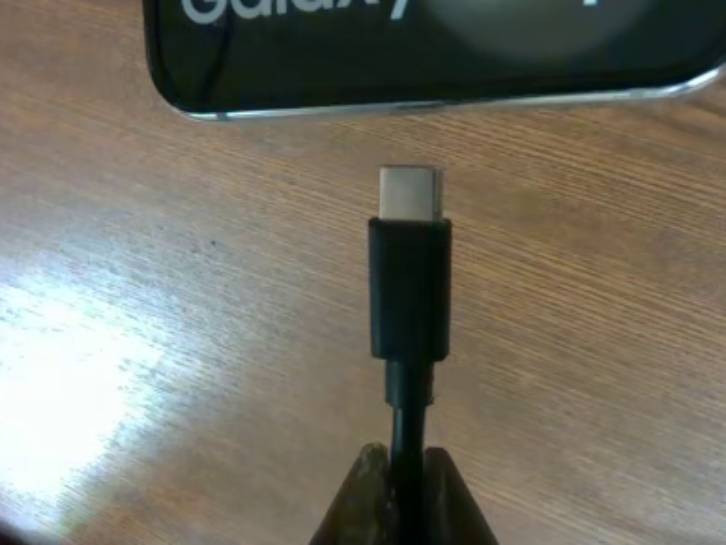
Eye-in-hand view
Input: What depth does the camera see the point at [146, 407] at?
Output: The point at [146, 407] appears at a camera distance of 32.9 centimetres.
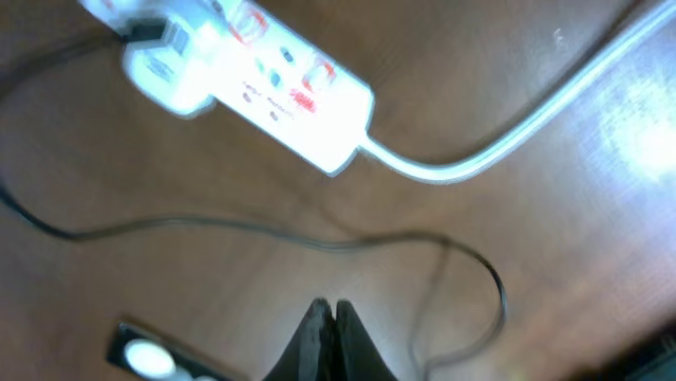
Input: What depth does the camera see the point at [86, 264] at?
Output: The point at [86, 264] appears at a camera distance of 35.2 centimetres.
